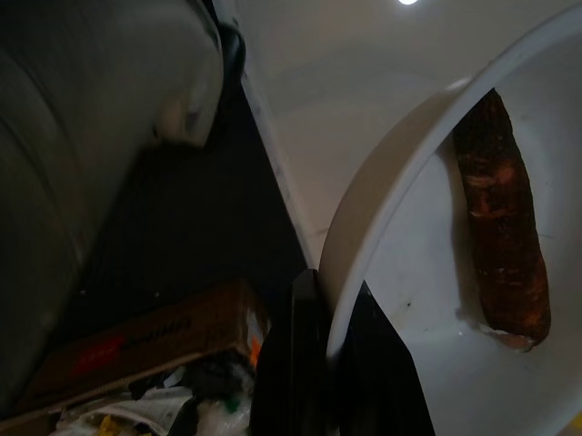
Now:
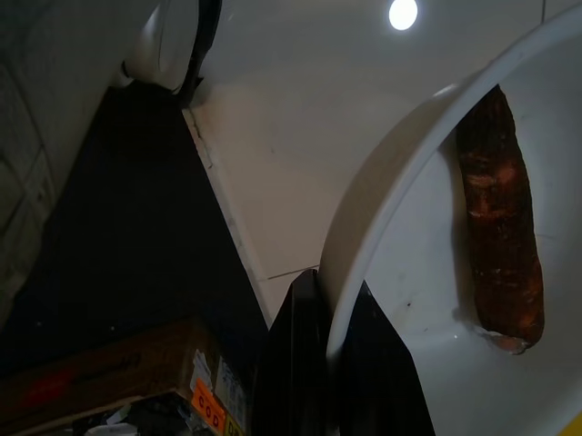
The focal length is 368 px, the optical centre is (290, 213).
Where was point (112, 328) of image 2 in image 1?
[157, 295]
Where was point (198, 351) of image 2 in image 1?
[249, 310]
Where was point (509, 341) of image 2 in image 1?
moved
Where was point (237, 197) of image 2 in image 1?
[284, 144]
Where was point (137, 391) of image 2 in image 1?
[194, 348]
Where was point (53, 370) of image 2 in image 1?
[101, 340]
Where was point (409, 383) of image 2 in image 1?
on the gripper
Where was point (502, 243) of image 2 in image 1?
moved
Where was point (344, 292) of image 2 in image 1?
on the gripper
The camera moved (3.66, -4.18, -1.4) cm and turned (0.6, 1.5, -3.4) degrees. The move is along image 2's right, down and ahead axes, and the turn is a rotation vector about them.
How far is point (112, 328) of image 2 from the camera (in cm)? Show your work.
In image 1: (157, 295)
Lens distortion: small
With the camera's turn undone = (157, 295) rotated by (-0.6, -1.5, 3.4) degrees = (141, 291)
Disparity in y = 291 - 328 = -37 px
Pixels from centre = 291 - 213 = 78 px
Depth = (focal length * move down - pixels from centre * move ahead) / disparity = (368 * (-4.18) - 78 * (-1.4)) / (-37) = (-1538.24 - (-109.2)) / (-37) = -1429.04 / (-37) = 38.6 cm
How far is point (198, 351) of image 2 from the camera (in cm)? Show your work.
In image 1: (249, 310)
Lens distortion: small
With the camera's turn undone = (249, 310) rotated by (-0.6, -1.5, 3.4) degrees = (233, 312)
Disparity in y = 312 - 351 = -39 px
Pixels from centre = 312 - 213 = 99 px
Depth = (focal length * move down - pixels from centre * move ahead) / disparity = (368 * (-4.18) - 99 * (-1.4)) / (-39) = (-1538.24 - (-138.6)) / (-39) = -1399.64 / (-39) = 35.9 cm
